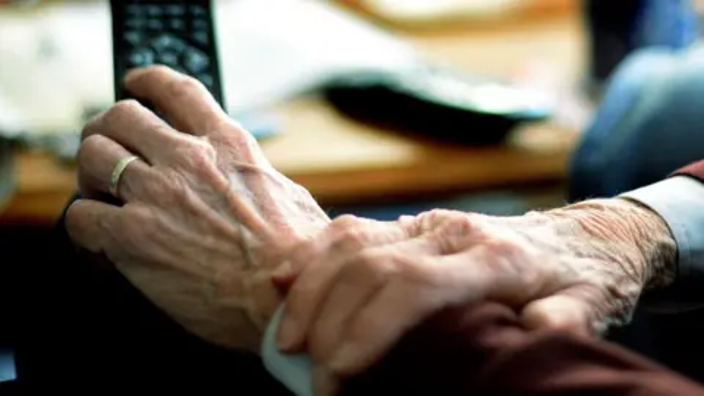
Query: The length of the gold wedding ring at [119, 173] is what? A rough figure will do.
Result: The true length of the gold wedding ring at [119, 173], not its pixel size, is 0.02m.
